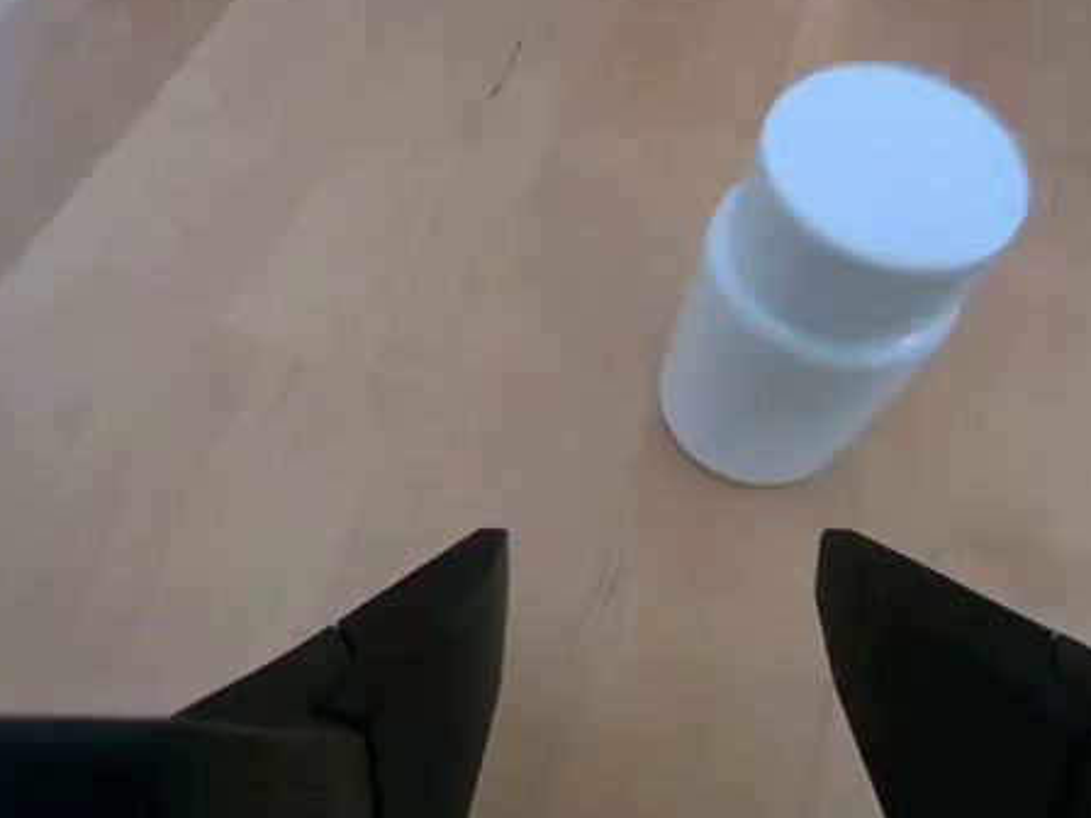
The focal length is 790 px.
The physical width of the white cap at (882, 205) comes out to 3.2cm.
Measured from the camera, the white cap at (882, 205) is 9.9cm away.
